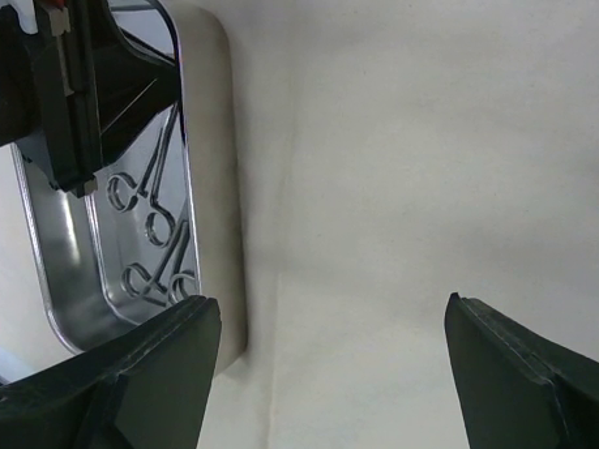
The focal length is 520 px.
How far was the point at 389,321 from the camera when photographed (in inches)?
10.61

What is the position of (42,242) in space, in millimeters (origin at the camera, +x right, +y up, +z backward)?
(-181, -13, -373)

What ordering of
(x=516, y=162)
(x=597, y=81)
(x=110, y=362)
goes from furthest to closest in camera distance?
1. (x=516, y=162)
2. (x=597, y=81)
3. (x=110, y=362)

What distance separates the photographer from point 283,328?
1.031 ft

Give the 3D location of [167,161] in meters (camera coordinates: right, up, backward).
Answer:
(-0.082, 0.040, -0.329)

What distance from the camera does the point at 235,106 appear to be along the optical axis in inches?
11.31

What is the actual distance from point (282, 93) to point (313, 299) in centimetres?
11.5

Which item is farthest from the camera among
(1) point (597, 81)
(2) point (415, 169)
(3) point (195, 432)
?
(2) point (415, 169)

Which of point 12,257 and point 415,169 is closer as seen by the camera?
point 415,169

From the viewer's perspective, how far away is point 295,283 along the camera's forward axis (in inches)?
11.76

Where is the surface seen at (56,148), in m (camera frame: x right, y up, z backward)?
(-0.098, 0.031, -0.213)

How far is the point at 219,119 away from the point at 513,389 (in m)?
0.221

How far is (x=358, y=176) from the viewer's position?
0.256 metres

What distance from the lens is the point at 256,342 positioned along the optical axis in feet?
1.089

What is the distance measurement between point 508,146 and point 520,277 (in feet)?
0.193

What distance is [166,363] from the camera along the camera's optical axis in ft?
0.352

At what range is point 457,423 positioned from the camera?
264 millimetres

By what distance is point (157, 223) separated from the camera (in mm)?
353

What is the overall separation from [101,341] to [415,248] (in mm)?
258

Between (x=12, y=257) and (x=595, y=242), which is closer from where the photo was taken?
(x=595, y=242)

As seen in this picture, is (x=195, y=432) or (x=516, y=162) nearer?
(x=195, y=432)

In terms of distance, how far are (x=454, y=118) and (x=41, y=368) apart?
1.566 feet

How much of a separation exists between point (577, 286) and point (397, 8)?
143 mm
